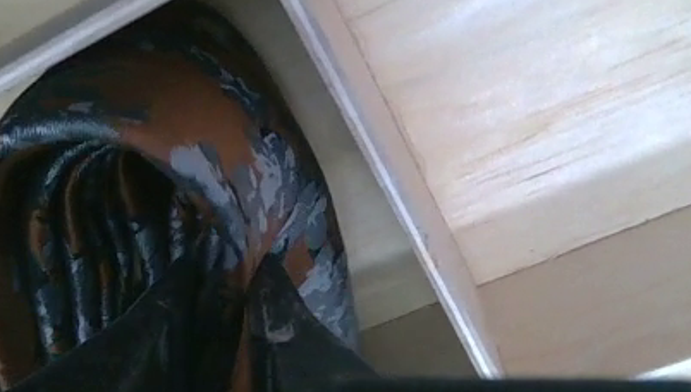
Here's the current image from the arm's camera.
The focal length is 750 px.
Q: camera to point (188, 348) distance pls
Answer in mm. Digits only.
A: 111
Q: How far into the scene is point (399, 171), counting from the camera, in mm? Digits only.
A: 140
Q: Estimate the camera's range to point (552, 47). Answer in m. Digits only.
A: 0.169
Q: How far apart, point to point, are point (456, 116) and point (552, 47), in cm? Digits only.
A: 2.5
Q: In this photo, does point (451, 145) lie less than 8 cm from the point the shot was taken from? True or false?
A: False
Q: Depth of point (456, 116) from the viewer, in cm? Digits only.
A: 17.6
